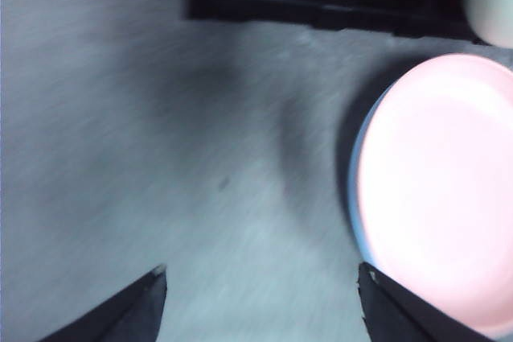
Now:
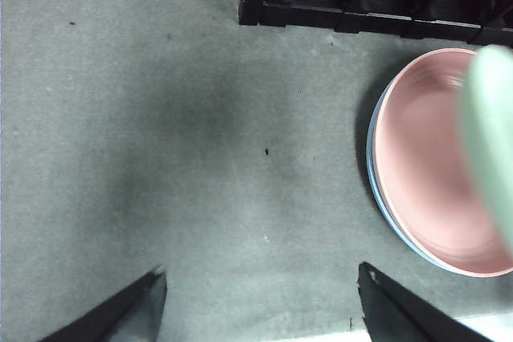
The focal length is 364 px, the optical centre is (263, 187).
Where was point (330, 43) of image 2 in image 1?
[305, 44]
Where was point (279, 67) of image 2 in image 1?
[240, 76]
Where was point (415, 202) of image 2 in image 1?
[407, 243]
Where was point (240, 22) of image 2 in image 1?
[187, 17]
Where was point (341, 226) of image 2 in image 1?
[317, 277]
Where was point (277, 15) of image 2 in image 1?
[236, 8]
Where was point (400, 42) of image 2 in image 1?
[393, 41]
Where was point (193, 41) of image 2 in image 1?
[125, 42]
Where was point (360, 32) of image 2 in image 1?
[343, 30]
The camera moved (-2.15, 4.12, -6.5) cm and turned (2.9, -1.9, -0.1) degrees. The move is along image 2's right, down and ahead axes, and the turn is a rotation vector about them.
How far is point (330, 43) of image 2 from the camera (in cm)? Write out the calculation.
Same point in image 1: (305, 44)
Lens distortion: small
Without the rotation = (305, 44) rotated by (-2.9, 1.9, 0.1) degrees = (317, 64)
Disparity in y = 64 - 43 = 21 px
Pixels from centre = 64 - 187 = -123 px
Depth = (focal length * move down - pixels from centre * move ahead) / disparity = (364 * 4.12 - (-123) * (-6.5)) / 21 = (1499.68 - 799.5) / 21 = 700.18 / 21 = 33.3 cm
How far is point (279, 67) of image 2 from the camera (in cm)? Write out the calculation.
Same point in image 1: (240, 76)
Lens distortion: small
Without the rotation = (240, 76) rotated by (-2.9, 1.9, 0.1) degrees = (253, 96)
Disparity in y = 96 - 67 = 29 px
Pixels from centre = 96 - 187 = -91 px
Depth = (focal length * move down - pixels from centre * move ahead) / disparity = (364 * 4.12 - (-91) * (-6.5)) / 29 = (1499.68 - 591.5) / 29 = 908.18 / 29 = 31.3 cm
